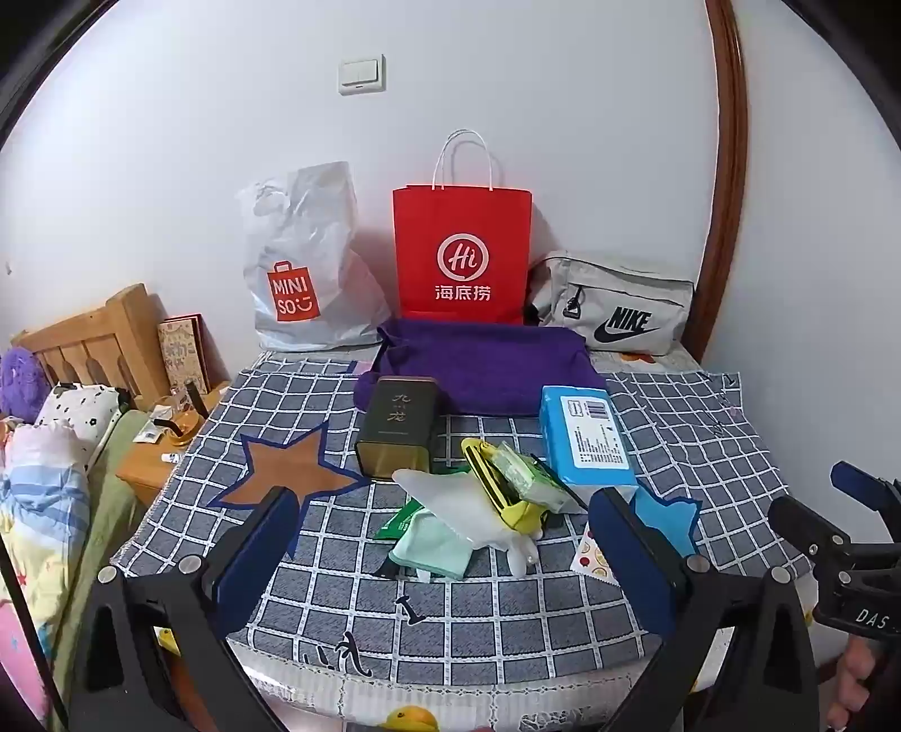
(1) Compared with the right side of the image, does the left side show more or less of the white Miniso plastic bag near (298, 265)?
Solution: more
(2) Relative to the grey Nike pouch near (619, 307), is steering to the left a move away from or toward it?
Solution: away from
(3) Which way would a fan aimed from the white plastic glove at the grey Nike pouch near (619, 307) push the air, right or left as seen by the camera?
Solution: right
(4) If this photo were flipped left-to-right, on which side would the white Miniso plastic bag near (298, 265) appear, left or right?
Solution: right
